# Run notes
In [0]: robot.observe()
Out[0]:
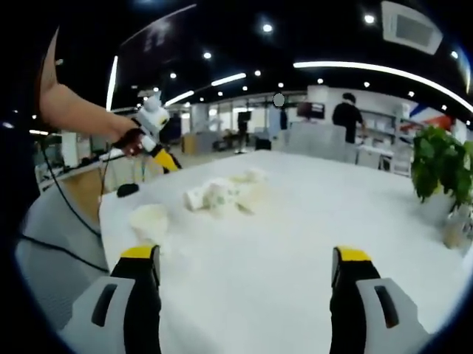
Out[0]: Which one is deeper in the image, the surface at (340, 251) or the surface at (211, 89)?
The surface at (211, 89), it's more distant.

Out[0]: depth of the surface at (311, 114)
2.709 metres.

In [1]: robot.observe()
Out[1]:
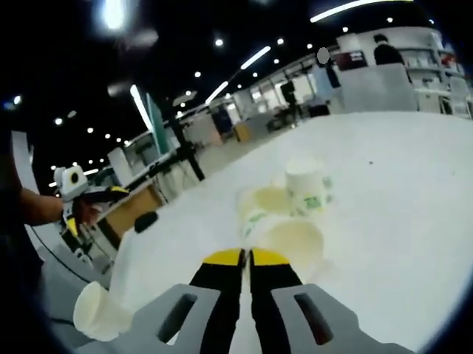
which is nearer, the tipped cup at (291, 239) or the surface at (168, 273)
The tipped cup at (291, 239), by the look of it.

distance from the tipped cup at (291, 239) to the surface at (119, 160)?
Just about 7.190 metres.

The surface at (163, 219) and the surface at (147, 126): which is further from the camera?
The surface at (147, 126) is more distant.

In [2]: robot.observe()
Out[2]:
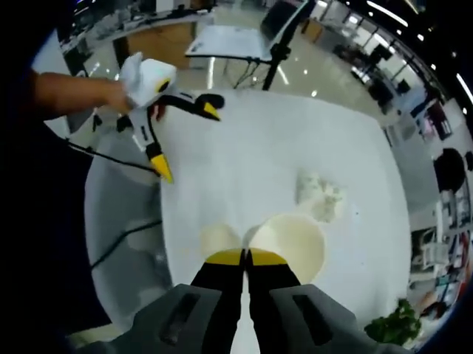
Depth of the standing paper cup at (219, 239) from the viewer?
It's 0.254 metres away.

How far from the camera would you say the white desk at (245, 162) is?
Looks like 0.412 metres.

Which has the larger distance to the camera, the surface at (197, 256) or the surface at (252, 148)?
Farther: the surface at (252, 148)

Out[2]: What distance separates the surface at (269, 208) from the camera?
Around 0.385 metres.

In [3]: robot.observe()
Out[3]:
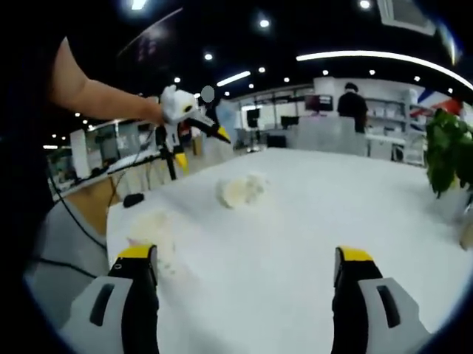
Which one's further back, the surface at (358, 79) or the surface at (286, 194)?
The surface at (358, 79) is more distant.

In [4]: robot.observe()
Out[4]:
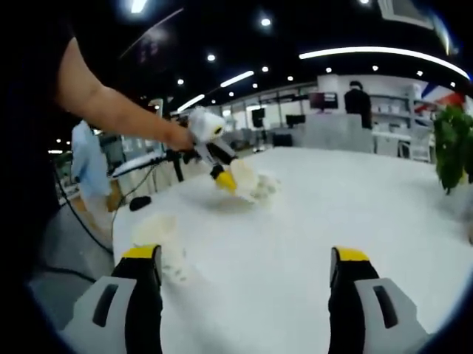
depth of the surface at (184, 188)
The camera is 0.622 metres from the surface at (184, 188).

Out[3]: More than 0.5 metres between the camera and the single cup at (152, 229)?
no

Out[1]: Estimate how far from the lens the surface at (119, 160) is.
4.991 metres or so.

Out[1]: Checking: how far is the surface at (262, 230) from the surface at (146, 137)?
6.878 metres

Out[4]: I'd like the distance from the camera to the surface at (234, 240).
Roughly 0.291 metres.

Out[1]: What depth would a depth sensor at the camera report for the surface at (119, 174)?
Approximately 4.863 metres.

